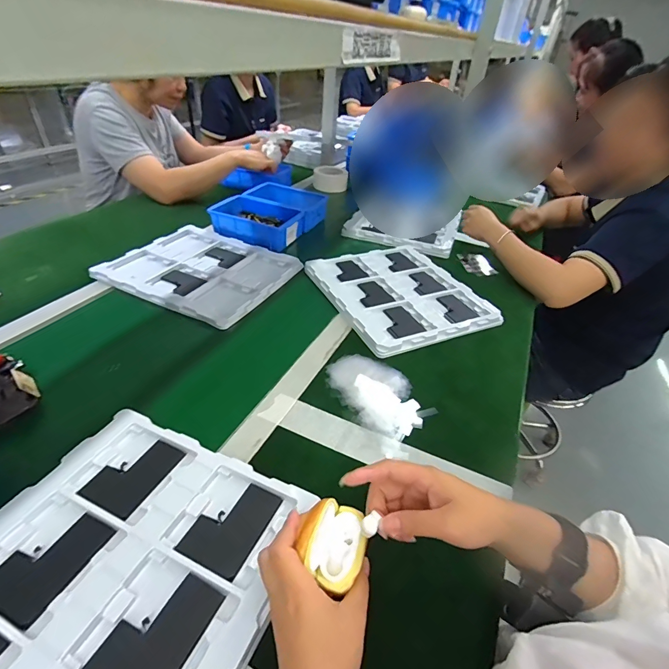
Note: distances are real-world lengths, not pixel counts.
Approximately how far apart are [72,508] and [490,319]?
683mm

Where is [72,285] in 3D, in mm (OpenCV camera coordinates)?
(-504, -92, 752)

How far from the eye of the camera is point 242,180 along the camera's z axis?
1194 millimetres

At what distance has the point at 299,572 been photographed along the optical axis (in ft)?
0.962

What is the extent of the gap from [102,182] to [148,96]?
27.2cm

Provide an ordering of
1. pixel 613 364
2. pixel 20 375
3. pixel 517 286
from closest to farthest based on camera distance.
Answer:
1. pixel 20 375
2. pixel 517 286
3. pixel 613 364

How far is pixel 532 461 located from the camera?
1252 millimetres

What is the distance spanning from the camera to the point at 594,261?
761mm

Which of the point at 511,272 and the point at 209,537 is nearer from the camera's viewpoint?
the point at 209,537

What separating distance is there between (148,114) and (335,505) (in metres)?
1.248

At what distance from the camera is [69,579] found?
34.3cm

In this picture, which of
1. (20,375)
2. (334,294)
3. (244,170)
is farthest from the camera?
(244,170)

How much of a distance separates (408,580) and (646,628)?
0.588ft

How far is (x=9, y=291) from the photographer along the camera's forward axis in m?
0.710

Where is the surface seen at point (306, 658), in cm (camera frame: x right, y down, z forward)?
(-2.0, 23.1, 26.4)

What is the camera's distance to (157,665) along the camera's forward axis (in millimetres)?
292

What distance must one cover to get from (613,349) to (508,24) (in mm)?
1662

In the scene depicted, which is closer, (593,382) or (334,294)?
(334,294)

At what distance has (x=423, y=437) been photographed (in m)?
0.510

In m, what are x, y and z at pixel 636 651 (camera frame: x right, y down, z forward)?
(0.183, 0.192, 0.222)

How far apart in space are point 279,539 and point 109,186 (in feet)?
3.888

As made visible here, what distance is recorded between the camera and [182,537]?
36.9 centimetres
